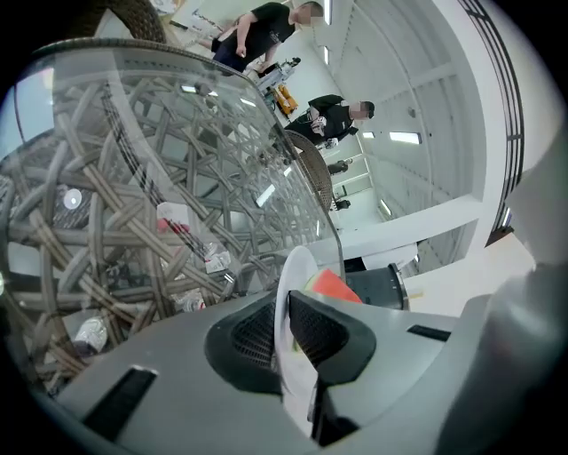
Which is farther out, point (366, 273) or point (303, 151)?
Point (366, 273)

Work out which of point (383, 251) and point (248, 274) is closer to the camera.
Point (248, 274)

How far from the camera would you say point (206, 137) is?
10.8 cm

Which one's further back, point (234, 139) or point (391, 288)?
Point (391, 288)

